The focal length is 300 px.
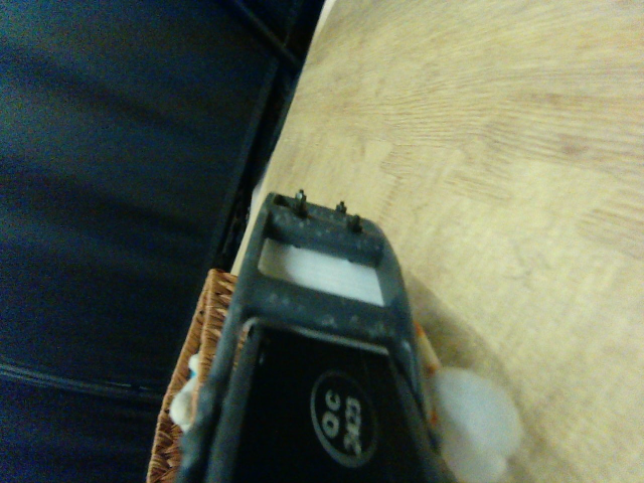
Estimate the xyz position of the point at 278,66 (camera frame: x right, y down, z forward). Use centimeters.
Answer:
(-4.1, -29.7, 58.1)

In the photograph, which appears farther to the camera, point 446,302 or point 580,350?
point 446,302

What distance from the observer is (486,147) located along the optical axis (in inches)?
5.40

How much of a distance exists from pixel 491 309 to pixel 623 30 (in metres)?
0.112

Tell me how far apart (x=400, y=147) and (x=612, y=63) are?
0.108 m

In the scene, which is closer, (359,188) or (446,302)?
(446,302)

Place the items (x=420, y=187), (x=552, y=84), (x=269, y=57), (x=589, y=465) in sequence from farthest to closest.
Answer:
(x=269, y=57)
(x=420, y=187)
(x=552, y=84)
(x=589, y=465)

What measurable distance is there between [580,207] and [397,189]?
0.095 metres

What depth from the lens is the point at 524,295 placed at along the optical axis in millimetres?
102

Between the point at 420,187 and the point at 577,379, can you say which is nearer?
the point at 577,379

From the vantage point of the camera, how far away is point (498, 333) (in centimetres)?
10.6

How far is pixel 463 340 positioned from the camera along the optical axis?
116 mm

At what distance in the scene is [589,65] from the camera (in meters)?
0.108

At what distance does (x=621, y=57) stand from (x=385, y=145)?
0.129 m

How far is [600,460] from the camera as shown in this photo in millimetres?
72

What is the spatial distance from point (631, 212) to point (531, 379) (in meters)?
0.059

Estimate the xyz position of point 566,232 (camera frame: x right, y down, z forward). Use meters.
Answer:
(0.090, 0.005, 0.098)

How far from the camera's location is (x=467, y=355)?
11.3 cm

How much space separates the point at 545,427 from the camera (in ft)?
0.279

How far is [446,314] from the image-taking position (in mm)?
127

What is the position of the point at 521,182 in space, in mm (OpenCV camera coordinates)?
(89, -14, 117)

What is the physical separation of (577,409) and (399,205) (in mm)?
117

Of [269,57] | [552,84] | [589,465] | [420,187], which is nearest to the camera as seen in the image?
[589,465]
